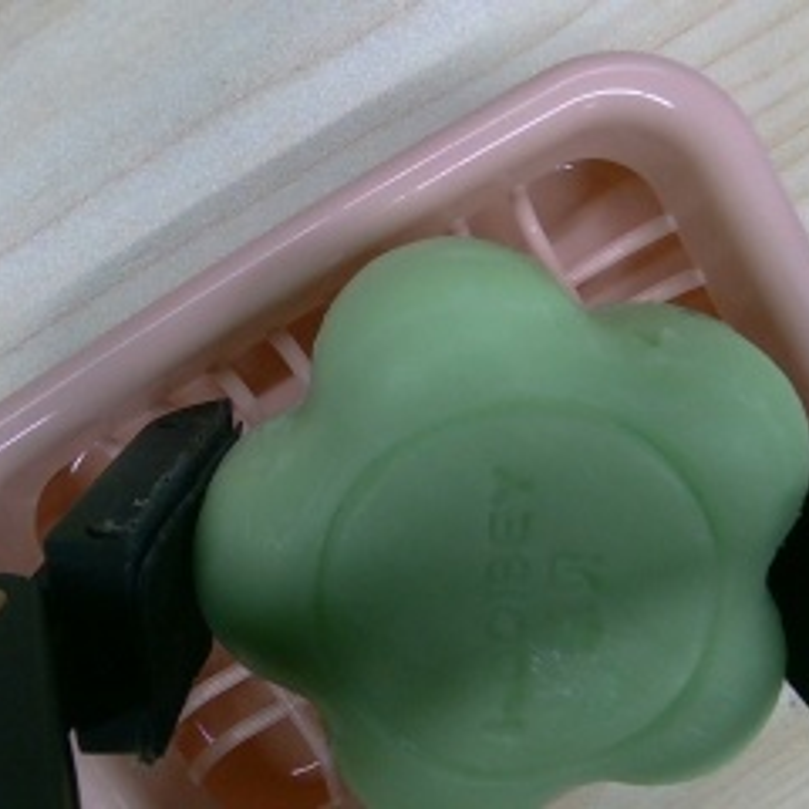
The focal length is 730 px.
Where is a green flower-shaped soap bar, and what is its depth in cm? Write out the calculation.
Location: (493, 530)
Edges: (210, 496), (765, 569)
Size in the image = sqrt((765 - 210)^2 + (569 - 496)^2) = 560 px
Real size ≈ 5.5 cm
Depth = focal length * real size / size in the image = 730 * 5.5 / 560 = 7.2 cm
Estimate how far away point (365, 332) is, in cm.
6.6
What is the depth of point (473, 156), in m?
0.091
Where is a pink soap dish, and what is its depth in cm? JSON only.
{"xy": [662, 241], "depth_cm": 11.0}
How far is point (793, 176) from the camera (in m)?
0.122
